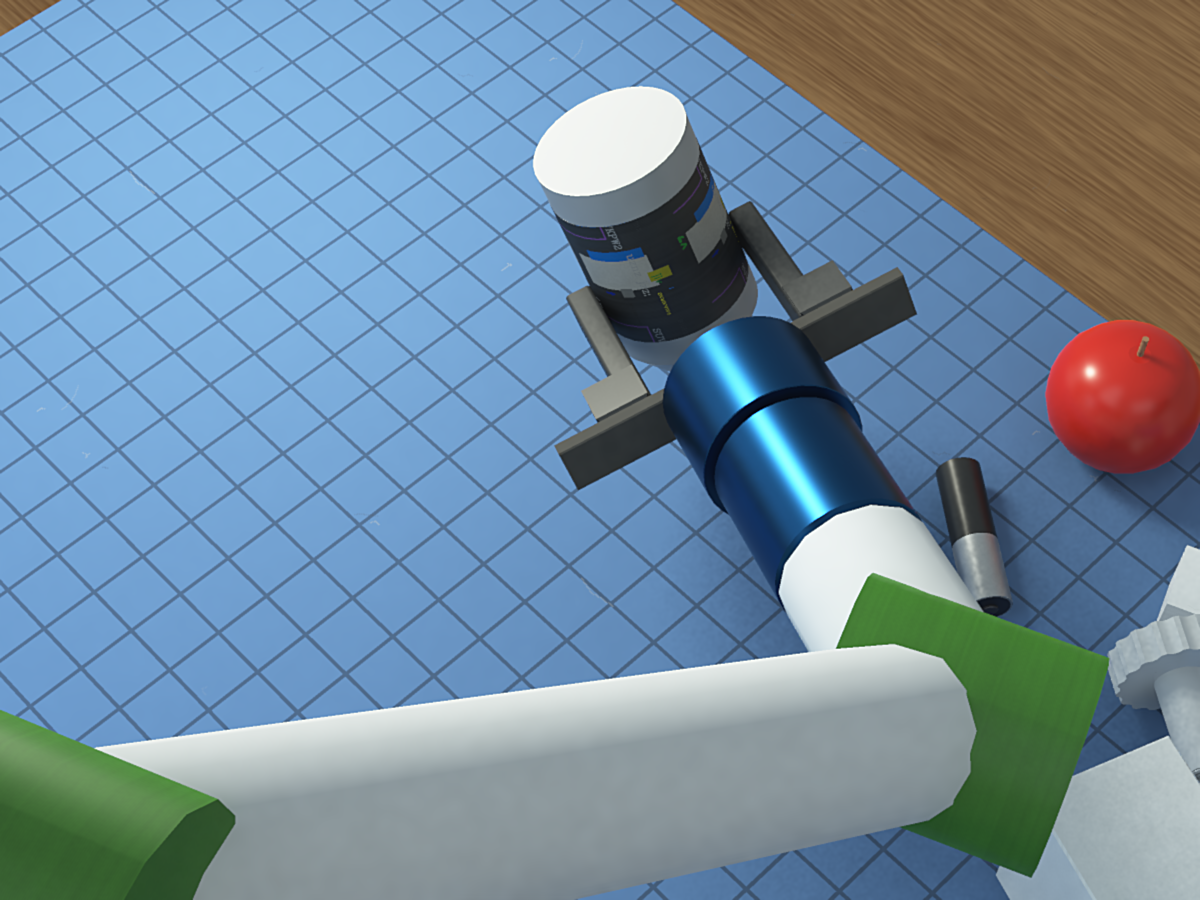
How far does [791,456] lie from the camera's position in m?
0.70

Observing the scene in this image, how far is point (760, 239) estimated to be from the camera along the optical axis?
80.1cm

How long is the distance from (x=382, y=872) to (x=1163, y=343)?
502 mm

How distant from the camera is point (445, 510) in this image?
0.89 m

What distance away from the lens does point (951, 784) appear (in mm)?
604

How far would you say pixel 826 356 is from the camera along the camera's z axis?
77.2 cm

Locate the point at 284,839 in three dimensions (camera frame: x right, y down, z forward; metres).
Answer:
(-0.064, 0.079, 0.450)

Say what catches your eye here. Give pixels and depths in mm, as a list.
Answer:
- battery (973,534): 863 mm

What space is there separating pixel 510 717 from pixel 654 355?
0.33 m

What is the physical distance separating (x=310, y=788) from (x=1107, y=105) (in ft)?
5.75

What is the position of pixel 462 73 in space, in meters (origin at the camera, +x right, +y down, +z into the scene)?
(-0.064, -0.174, 1.021)

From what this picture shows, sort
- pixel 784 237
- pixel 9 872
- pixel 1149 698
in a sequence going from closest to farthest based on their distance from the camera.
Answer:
1. pixel 9 872
2. pixel 1149 698
3. pixel 784 237

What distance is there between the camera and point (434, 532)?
2.888 ft

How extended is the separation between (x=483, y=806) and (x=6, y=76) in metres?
0.64

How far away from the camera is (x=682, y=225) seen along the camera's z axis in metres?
0.78

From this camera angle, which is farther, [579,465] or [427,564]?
[427,564]

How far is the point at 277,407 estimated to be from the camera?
0.91 metres

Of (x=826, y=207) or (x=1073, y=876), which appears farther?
(x=826, y=207)
